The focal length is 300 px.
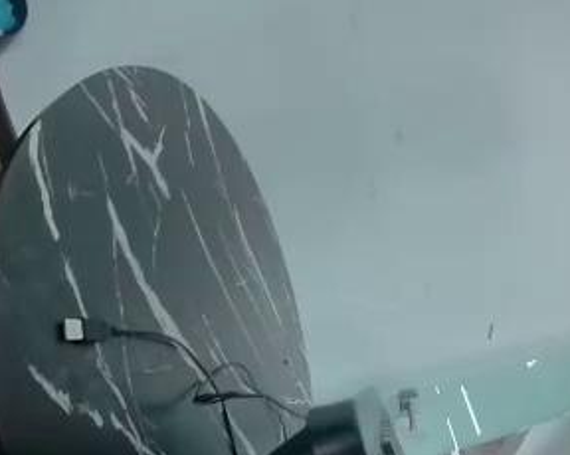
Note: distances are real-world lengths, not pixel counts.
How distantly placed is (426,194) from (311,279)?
39.1 centimetres

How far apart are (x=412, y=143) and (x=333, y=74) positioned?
23.9 centimetres

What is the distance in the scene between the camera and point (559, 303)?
76.4cm

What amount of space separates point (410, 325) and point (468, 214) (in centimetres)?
39.8

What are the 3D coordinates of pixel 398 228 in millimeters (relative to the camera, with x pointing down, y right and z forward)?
(-7, 297, 770)

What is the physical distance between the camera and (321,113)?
2.314ft

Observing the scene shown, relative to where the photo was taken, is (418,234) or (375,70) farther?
(418,234)

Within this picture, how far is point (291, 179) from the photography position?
0.763m

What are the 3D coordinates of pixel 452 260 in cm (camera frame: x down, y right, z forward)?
(7.3, 47.5, 77.5)

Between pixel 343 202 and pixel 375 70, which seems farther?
pixel 343 202

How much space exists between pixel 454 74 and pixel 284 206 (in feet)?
1.694

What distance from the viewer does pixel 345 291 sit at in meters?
0.850

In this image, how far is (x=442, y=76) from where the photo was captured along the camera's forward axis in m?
0.639

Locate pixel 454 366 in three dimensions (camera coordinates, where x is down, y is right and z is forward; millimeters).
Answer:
(500, 621, 900)

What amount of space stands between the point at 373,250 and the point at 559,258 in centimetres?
63.6

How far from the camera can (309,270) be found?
0.838 metres

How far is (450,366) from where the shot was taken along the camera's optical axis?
0.902 meters

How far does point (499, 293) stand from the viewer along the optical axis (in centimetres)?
78.6

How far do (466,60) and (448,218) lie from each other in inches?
15.73

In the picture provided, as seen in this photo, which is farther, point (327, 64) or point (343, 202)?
point (343, 202)

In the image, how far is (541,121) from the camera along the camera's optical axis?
2.023ft
